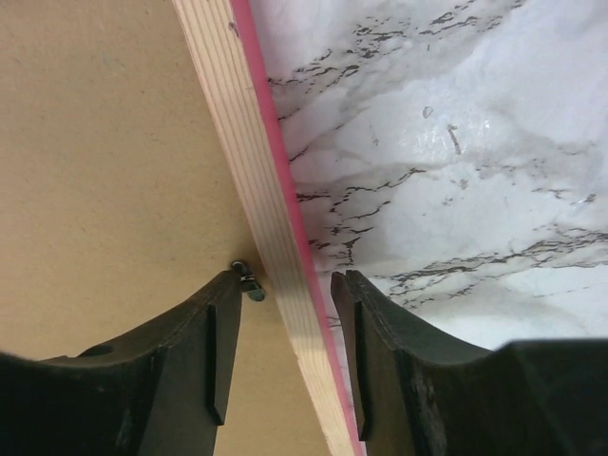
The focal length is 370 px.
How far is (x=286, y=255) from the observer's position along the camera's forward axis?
0.141 m

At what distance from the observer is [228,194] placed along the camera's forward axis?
138mm

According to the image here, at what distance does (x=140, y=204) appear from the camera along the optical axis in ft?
0.471

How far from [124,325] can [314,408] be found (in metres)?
0.113

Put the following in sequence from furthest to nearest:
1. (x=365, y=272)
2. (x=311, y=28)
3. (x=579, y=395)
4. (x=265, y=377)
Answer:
(x=265, y=377), (x=365, y=272), (x=311, y=28), (x=579, y=395)

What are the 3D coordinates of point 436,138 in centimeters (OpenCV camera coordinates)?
(4.4, -3.1, 12.5)

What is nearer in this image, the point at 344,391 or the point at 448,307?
the point at 448,307

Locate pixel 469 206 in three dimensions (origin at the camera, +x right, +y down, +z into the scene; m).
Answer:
(0.061, -0.009, 0.139)

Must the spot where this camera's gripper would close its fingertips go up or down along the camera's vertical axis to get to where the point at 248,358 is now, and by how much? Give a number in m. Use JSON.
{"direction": "down", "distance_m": 0.046}

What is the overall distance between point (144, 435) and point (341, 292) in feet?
0.300

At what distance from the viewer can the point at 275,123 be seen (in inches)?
4.89

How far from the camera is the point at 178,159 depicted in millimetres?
132

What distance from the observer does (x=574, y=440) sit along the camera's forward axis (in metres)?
0.029

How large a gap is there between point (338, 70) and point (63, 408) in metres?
0.107

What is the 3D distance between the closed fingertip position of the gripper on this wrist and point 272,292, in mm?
18

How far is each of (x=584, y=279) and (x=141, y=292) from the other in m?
0.193

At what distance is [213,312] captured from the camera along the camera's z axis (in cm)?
10.4

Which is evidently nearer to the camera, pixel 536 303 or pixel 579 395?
pixel 579 395

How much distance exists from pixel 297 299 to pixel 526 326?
0.109 meters

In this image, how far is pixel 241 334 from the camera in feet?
0.590

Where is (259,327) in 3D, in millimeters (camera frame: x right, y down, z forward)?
(-22, 46, 176)

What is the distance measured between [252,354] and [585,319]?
6.18 inches

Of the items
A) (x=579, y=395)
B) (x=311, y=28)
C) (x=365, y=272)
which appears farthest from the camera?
(x=365, y=272)

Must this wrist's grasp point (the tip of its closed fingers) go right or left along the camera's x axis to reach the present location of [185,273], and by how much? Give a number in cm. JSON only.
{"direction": "left", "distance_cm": 4.6}

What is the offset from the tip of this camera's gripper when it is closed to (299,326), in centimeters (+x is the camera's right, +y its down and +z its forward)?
(0.3, 2.2, 1.3)

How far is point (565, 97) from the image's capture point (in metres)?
0.114
